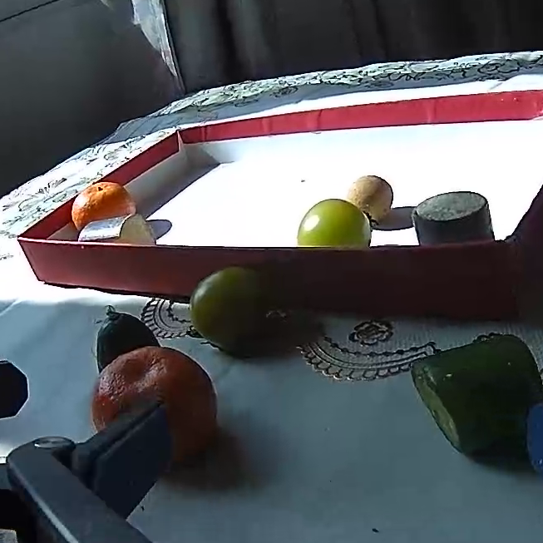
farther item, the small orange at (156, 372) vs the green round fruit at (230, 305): green round fruit
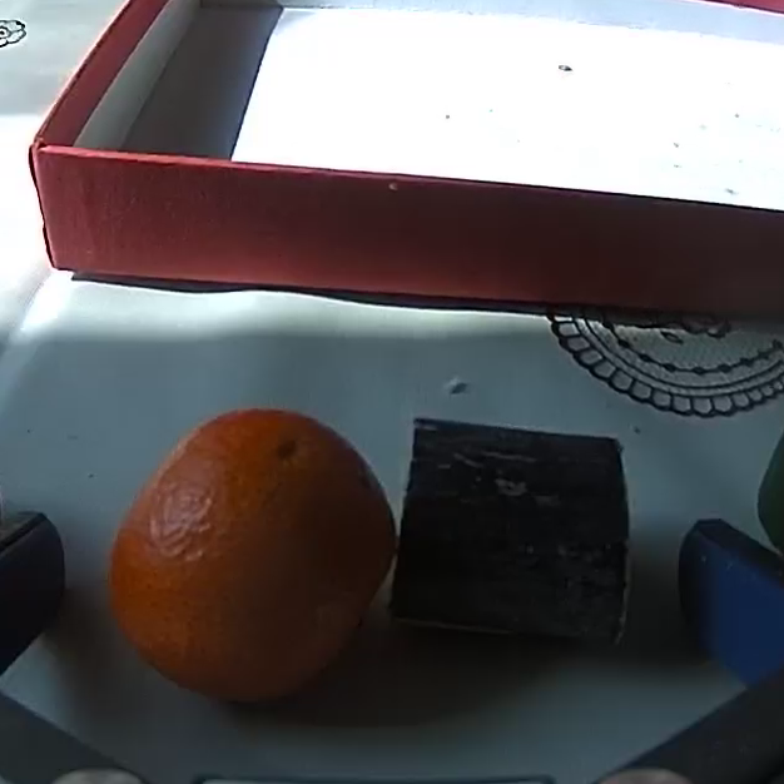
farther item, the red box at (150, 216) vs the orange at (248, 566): red box
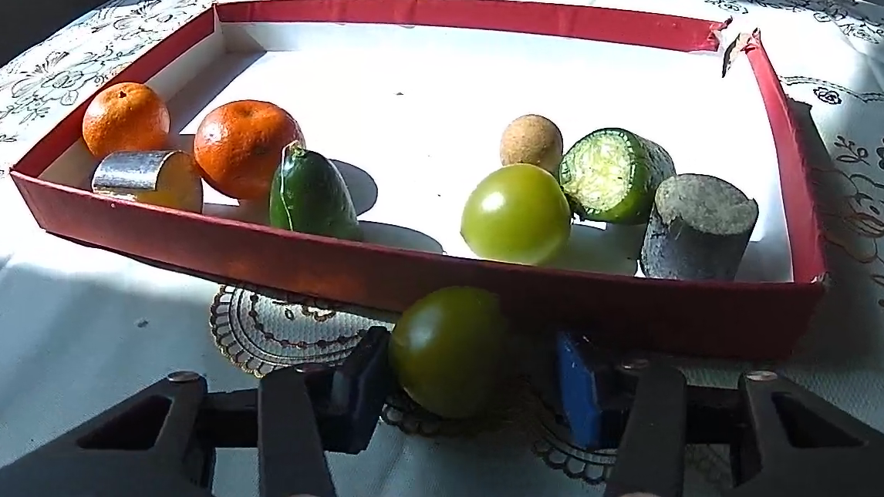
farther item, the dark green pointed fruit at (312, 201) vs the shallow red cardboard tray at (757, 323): dark green pointed fruit
